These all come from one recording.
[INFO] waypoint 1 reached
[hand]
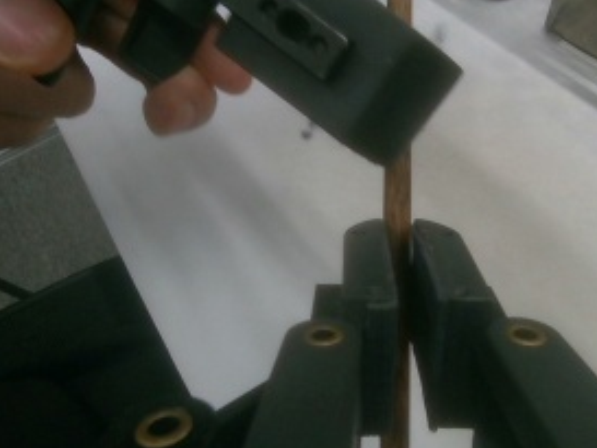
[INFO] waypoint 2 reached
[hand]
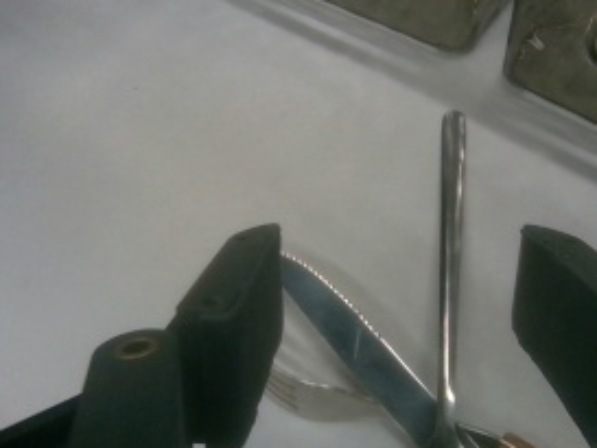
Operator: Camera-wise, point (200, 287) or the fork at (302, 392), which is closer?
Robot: point (200, 287)
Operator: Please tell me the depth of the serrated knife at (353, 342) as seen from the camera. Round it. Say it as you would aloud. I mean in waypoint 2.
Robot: six inches
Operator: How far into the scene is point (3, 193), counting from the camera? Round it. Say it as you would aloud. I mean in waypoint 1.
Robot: forty-six inches
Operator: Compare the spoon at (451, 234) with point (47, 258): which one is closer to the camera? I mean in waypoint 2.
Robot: the spoon at (451, 234)
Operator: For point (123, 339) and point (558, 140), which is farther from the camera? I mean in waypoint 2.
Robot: point (558, 140)
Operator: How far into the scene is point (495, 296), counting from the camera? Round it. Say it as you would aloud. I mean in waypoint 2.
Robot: seven inches
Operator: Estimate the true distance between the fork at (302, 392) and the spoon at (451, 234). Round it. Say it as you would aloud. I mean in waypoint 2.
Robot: three inches
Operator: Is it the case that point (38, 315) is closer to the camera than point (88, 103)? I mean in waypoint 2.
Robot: yes
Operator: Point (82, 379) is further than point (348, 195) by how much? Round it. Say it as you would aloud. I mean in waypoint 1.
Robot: three inches
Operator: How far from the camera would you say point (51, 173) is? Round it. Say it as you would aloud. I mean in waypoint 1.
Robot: forty-seven inches
